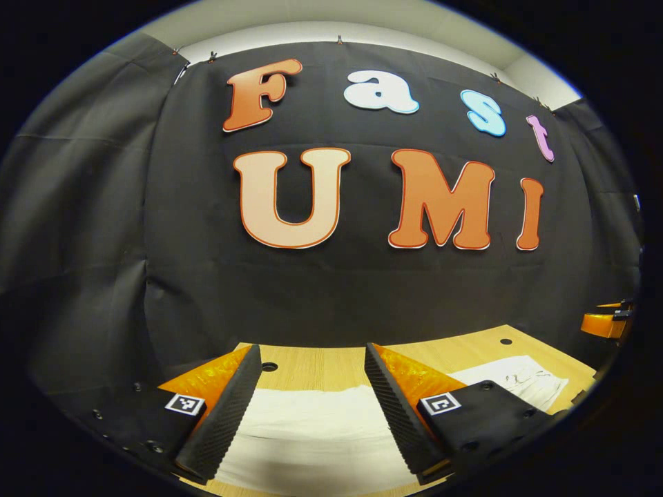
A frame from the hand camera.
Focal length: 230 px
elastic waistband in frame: false
